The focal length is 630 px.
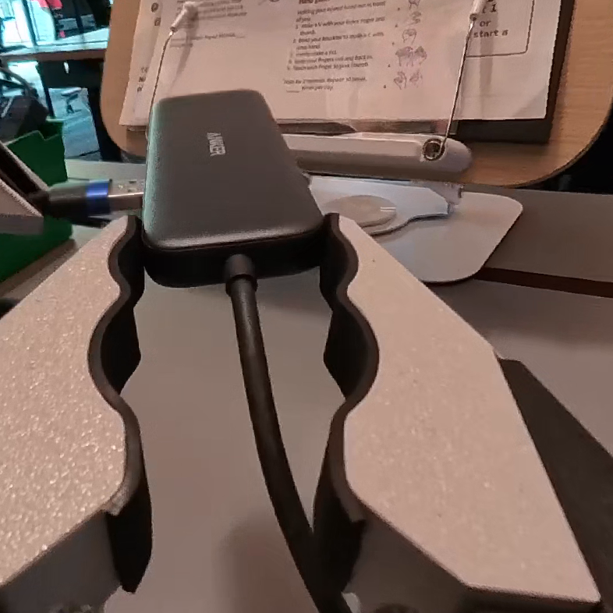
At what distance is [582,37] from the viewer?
12.77 inches

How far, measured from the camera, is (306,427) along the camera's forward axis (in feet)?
1.012

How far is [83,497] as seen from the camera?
0.070 meters

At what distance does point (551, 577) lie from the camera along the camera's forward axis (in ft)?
0.224

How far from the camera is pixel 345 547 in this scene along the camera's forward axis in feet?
0.249

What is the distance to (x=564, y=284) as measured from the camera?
0.416 m

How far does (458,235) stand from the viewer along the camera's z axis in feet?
1.574

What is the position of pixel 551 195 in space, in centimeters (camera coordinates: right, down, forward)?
(19.9, -9.5, 54.7)

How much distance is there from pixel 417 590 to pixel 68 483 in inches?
1.58

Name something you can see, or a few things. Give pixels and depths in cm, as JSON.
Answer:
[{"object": "hub", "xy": [227, 171], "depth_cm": 15.4}, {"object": "plug", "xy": [97, 197], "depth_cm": 15.4}]

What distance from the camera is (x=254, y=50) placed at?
39.6cm

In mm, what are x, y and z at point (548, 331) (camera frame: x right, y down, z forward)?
(131, 12, 370)
